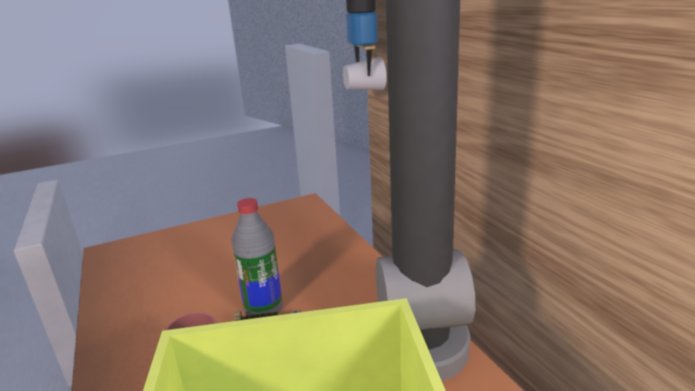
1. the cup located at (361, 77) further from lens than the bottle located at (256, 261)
Yes.
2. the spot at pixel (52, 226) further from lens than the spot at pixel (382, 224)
Yes.
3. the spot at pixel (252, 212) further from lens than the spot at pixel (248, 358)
Yes.
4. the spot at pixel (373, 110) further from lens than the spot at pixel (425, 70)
Yes.
